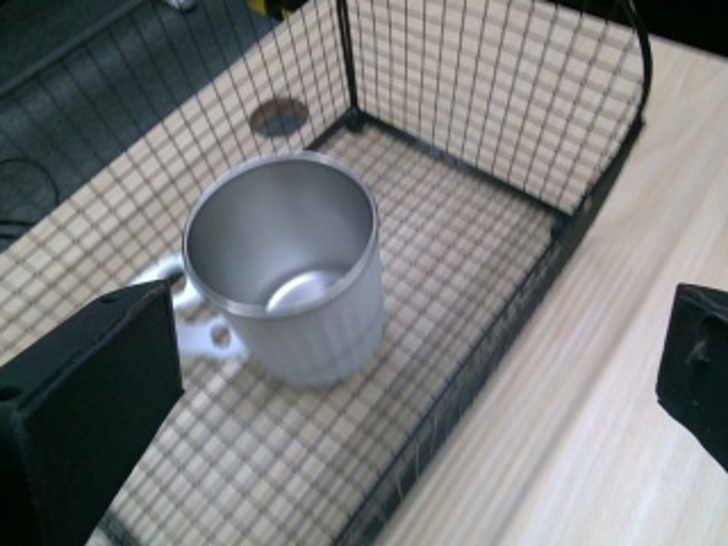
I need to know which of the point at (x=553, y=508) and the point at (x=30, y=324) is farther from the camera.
the point at (x=30, y=324)

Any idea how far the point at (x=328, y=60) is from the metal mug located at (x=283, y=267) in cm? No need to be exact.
approximately 23 centimeters

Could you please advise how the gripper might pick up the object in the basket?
Gently grip it by the rim

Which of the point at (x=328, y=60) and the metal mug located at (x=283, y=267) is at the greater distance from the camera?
the point at (x=328, y=60)

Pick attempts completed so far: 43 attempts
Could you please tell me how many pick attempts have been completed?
43 attempts

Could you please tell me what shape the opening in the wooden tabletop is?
Round or oval

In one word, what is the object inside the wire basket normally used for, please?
Drinking

